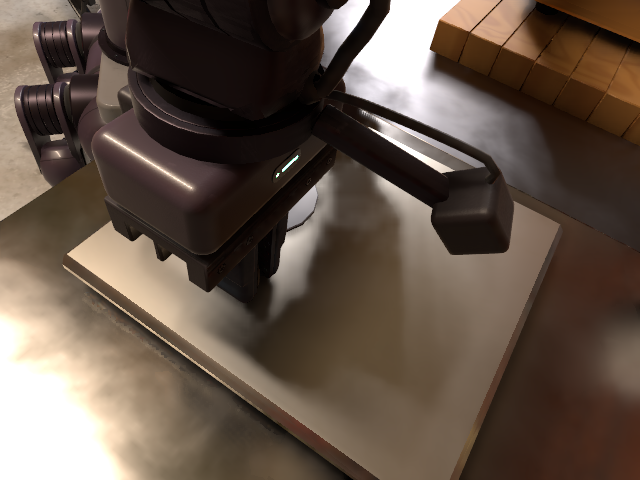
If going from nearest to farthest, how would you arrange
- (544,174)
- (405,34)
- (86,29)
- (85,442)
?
(85,442) → (544,174) → (405,34) → (86,29)

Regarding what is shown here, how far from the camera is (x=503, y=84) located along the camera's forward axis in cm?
46.9

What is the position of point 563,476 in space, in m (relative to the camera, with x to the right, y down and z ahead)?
(0.128, 0.125, 0.255)

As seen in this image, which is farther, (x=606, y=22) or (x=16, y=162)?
(x=16, y=162)

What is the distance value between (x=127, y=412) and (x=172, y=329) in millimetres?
47

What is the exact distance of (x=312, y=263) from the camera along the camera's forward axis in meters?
0.289

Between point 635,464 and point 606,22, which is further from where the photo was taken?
point 606,22

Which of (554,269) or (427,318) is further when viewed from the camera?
(554,269)

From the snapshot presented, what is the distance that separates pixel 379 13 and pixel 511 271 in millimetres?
214

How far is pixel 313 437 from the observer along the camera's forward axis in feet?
0.752

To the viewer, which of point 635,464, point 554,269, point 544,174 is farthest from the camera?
point 544,174

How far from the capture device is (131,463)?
0.769ft

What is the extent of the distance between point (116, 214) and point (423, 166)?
4.73 inches

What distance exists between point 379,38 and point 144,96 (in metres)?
0.387

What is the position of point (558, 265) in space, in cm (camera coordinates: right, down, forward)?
(16.8, 1.8, 34.1)

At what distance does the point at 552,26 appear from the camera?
0.483 meters

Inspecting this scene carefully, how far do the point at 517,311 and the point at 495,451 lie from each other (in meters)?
0.079

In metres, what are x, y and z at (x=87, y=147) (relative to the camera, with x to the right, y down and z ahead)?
(-0.430, -0.171, 0.896)

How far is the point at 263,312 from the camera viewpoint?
0.265 m

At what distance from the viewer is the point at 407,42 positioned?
1.620 ft

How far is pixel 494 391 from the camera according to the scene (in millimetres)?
257

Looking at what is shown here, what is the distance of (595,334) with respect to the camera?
1.018 ft

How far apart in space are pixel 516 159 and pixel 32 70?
1916 millimetres
